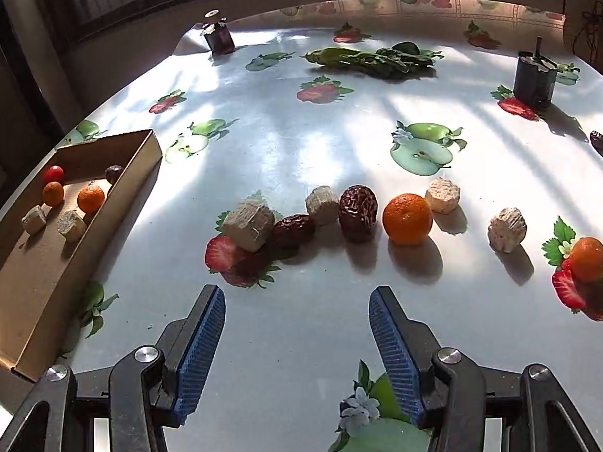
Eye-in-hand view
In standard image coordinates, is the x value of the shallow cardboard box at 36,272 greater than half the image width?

No

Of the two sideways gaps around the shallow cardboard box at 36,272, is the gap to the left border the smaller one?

Yes

